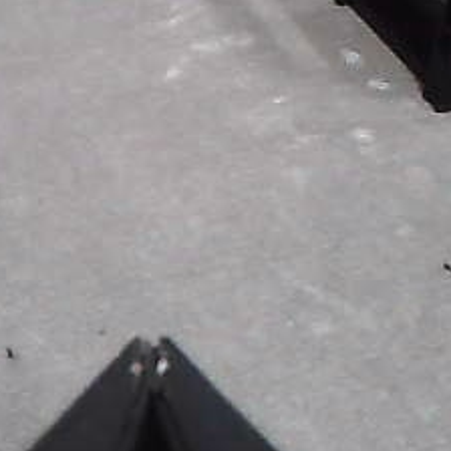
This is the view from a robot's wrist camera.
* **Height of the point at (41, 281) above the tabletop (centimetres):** 0
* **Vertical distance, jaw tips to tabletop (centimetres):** 10
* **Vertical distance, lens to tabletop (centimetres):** 20
